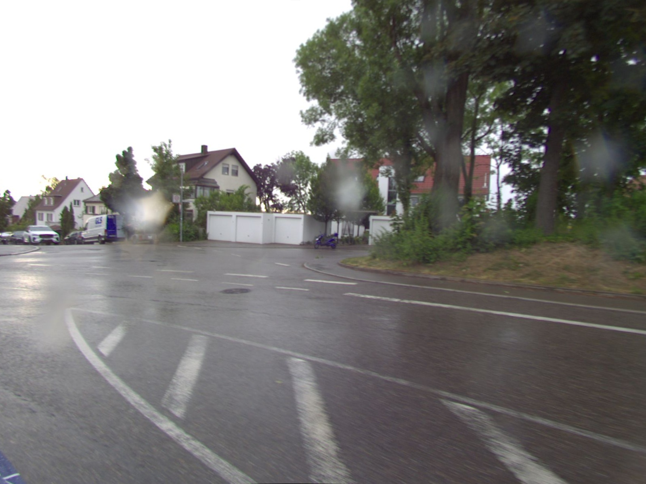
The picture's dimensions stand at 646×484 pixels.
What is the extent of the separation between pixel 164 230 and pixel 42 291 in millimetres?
25368

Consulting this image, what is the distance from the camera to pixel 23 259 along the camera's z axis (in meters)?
17.7

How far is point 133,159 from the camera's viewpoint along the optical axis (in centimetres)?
3298

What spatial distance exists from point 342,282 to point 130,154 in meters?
28.7

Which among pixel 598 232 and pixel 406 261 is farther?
pixel 406 261

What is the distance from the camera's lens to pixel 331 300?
26.5 feet

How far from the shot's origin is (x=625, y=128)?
15.0m

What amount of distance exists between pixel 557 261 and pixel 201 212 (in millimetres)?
30443

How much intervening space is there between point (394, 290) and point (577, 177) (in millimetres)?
7704

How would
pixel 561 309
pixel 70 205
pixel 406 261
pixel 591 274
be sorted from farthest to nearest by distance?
pixel 70 205, pixel 406 261, pixel 591 274, pixel 561 309

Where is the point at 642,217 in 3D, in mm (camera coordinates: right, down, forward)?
(7834, -586, 10410)

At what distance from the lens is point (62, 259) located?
60.1 ft

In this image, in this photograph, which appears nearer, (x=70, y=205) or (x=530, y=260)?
(x=530, y=260)

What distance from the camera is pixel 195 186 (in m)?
41.8

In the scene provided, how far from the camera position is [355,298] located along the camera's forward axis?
325 inches

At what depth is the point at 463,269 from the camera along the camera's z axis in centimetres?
1101

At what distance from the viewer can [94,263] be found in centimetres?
1626

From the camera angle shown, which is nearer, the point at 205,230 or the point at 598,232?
the point at 598,232

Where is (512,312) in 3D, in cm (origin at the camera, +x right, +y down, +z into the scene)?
(314, 114, 689)

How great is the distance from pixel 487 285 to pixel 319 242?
73.0ft

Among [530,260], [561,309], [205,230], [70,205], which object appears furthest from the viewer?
[70,205]

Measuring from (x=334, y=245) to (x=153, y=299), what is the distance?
24003 millimetres

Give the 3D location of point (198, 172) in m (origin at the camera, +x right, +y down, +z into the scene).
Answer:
(-13.97, -7.60, 44.36)
